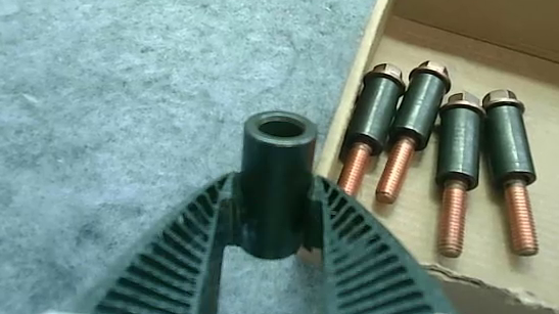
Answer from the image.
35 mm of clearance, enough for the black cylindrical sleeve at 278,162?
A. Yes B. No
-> A.
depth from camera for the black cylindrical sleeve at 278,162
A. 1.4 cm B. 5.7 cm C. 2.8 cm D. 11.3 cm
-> D.
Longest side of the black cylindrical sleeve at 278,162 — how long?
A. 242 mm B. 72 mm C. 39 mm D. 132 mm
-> C.
